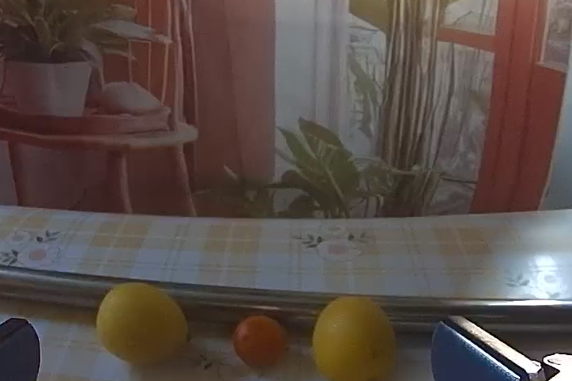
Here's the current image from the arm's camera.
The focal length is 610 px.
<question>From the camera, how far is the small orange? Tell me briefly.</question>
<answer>Roughly 0.393 meters from the viewpoint.</answer>
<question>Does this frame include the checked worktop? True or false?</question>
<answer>true</answer>
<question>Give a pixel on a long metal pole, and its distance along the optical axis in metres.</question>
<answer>(183, 295), 0.430 meters</answer>
